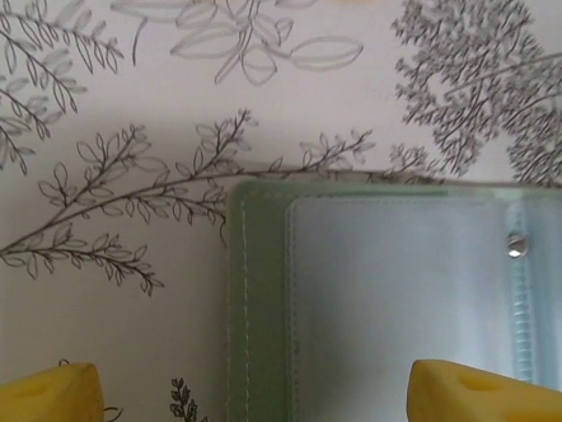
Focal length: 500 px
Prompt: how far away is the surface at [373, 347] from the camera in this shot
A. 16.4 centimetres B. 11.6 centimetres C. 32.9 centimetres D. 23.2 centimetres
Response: B.

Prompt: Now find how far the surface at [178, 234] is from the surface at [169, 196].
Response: 0.9 centimetres

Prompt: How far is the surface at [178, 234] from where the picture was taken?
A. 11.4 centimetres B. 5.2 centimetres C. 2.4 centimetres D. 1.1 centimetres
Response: A.

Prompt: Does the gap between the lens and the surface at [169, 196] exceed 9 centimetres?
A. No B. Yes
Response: B.

